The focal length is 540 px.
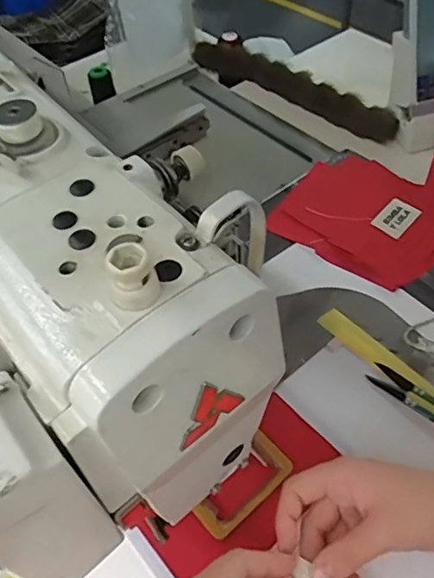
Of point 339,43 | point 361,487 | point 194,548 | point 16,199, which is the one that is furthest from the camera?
point 339,43

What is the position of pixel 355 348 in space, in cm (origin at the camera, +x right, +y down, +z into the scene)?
(12.9, 5.5, 50.1)

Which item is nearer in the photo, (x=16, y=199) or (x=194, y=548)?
(x=16, y=199)

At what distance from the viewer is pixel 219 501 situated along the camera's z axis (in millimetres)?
420

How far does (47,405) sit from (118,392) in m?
0.04

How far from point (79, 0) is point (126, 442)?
1.66 metres

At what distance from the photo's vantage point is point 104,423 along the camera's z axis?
0.21 meters

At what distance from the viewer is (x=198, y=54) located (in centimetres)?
87.0

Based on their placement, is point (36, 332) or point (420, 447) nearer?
point (36, 332)

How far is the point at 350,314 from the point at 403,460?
0.14 metres

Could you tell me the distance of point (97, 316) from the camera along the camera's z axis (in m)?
0.22

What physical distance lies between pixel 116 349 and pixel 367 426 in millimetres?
311

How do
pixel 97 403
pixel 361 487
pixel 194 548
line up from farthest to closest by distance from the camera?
pixel 194 548 → pixel 361 487 → pixel 97 403

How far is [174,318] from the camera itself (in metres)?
0.21

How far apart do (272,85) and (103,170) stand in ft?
1.93

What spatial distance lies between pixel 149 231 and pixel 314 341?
0.30m

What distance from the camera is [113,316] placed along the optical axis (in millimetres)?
217

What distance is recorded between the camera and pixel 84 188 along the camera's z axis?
0.27 metres

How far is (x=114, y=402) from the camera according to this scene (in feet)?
0.68

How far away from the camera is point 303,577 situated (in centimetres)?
34.2

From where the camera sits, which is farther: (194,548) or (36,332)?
(194,548)

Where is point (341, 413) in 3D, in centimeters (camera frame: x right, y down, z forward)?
(10.7, 10.7, 46.6)

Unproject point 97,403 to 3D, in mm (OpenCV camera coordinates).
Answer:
(-45, 43, 207)
